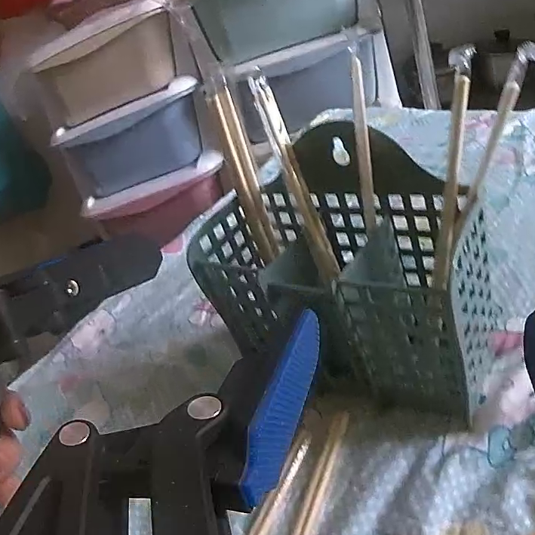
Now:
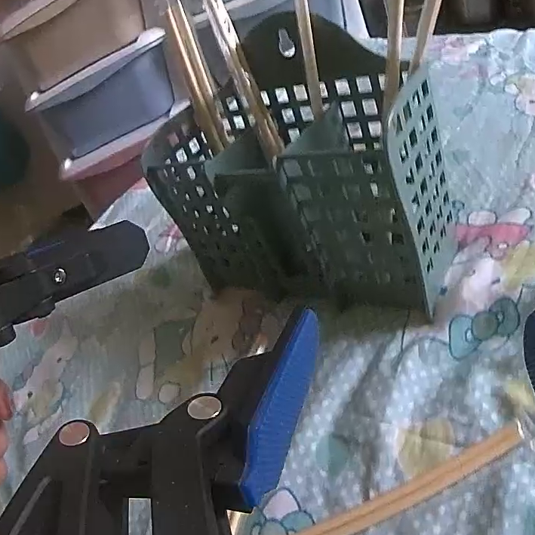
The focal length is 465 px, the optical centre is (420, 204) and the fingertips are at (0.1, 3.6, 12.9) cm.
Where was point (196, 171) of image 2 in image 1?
[248, 278]
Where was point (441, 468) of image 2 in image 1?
out of view
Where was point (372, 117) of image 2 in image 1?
[423, 233]
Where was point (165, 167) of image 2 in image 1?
[213, 264]
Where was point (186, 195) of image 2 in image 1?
[232, 291]
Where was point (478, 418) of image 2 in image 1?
[513, 522]
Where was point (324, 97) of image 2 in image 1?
[377, 210]
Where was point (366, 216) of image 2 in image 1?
[415, 322]
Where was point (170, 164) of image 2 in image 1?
[219, 264]
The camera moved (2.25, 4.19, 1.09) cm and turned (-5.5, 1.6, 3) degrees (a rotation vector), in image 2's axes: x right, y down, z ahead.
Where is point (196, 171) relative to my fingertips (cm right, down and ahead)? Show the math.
Same point in image 1: (248, 278)
Lens distortion: too large to triangulate
Depth by eye ~ 24.3 cm
Right of the camera ~ -12.8 cm
Down from the camera ~ -1.9 cm
Offset = (right, down, depth) - fingertips = (-12.8, -1.9, 24.3) - (0.1, 3.6, 12.9) = (-12.9, -5.5, 11.4) cm
Would the fingertips close on that exact spot? no
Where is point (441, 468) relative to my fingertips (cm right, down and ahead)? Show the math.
Same point in image 1: out of view, so can't triangulate
Depth by eye ~ 18.0 cm
Right of the camera ~ 0.9 cm
Down from the camera ~ 11.6 cm
Offset = (right, down, depth) - fingertips = (0.9, 11.6, 18.0) - (0.1, 3.6, 12.9) = (0.8, 8.0, 5.1) cm
Would the fingertips close on that exact spot? no
